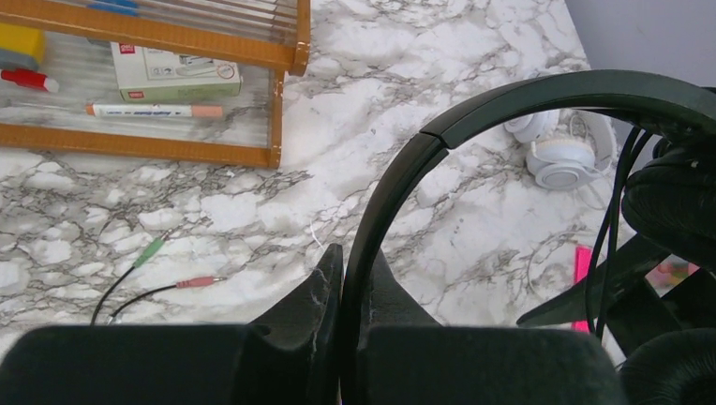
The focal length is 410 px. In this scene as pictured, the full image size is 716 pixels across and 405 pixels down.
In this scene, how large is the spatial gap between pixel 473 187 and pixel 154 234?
397 mm

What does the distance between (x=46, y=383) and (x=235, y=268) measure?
1.377 ft

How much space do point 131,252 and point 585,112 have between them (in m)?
0.68

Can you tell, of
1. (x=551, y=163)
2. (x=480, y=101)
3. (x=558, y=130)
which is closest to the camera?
(x=480, y=101)

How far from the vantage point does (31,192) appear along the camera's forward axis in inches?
15.31

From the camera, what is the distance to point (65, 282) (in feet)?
1.25

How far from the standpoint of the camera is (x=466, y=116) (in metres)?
0.09

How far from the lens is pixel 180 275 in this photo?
415 mm

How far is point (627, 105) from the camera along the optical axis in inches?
3.80

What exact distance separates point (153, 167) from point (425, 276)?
33.3cm

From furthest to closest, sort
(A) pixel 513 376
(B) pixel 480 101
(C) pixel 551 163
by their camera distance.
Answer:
(C) pixel 551 163 > (B) pixel 480 101 > (A) pixel 513 376

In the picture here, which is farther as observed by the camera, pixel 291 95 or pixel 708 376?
pixel 291 95

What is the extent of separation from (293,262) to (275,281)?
0.03 metres

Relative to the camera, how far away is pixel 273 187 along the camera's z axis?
1.529 ft

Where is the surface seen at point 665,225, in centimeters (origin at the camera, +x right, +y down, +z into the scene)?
(9.9, 0.7, 12.5)

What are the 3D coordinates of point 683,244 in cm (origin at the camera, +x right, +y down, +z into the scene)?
(10.5, 1.3, 12.5)

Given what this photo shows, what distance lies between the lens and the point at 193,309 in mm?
412

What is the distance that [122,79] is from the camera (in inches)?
15.19

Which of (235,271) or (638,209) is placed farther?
(235,271)

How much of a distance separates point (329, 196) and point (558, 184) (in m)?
0.34

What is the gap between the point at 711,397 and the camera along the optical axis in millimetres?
138

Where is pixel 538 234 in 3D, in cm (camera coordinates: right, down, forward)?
(26.4, 4.7, 58.0)

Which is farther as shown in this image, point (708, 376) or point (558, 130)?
point (558, 130)
